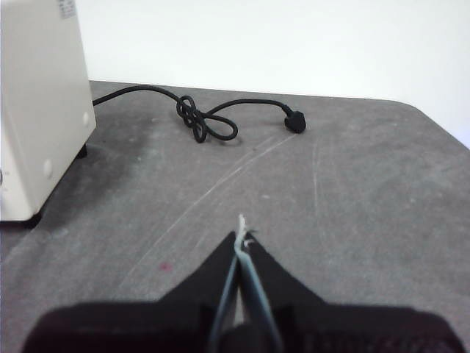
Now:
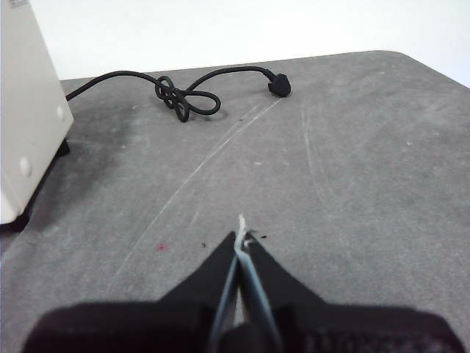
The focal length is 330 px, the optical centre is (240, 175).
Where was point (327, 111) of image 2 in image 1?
[337, 154]
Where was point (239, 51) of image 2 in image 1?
[260, 80]
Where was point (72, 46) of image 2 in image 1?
[103, 51]
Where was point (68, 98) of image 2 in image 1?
[94, 104]
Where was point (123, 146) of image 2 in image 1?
[139, 158]
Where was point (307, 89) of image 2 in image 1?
[321, 129]
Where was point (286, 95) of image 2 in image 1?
[300, 132]
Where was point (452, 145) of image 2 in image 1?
[453, 208]
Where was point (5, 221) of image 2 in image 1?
[21, 218]
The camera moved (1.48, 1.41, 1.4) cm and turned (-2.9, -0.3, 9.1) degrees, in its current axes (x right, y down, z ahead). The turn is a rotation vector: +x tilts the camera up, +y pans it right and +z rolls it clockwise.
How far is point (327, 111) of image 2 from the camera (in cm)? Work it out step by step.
Match in image 1: (337, 154)
Lens distortion: small
Without the rotation = (337, 154) rotated by (2.9, 0.3, -9.1) degrees = (334, 122)
Disparity in y = 122 - 111 = 11 px
Pixels from centre = 122 - 175 = -53 px
Depth = (focal length · move down - pixels from centre · move ahead) / disparity = (330 · 1.41 - (-53) · 1.4) / 11 = (465.3 - (-74.2)) / 11 = 539.5 / 11 = 49.0 cm
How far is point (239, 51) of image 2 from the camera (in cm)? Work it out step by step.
Match in image 1: (260, 80)
Lens distortion: small
Without the rotation = (260, 80) rotated by (2.9, 0.3, -9.1) degrees = (245, 60)
Disparity in y = 60 - 51 = 9 px, too small to triangulate
Estimated depth ≈ 69.1 cm
